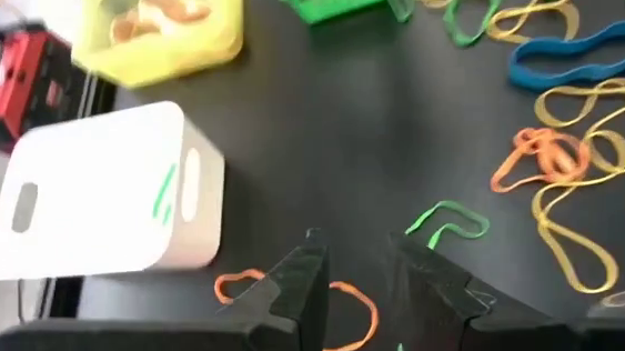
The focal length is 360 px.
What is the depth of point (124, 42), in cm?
44.3
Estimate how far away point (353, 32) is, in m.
0.380
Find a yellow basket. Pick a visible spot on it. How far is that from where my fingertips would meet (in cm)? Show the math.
Where the fingertips would meet: at (358, 245), depth ≈ 11.0 cm
Yellow basket: at (148, 60), depth ≈ 40.2 cm
Ahead = object depth - fingertip depth = 40.2 - 11.0 = 29.2 cm
Right of the fingertips ≈ -21.0 cm
Down from the fingertips ≈ -15.6 cm
Total distance = √(ahead² + right² + down²) = √(29.2² + (-21.0)² + (-15.6)²) = 39.2 cm
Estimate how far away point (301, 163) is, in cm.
35.0
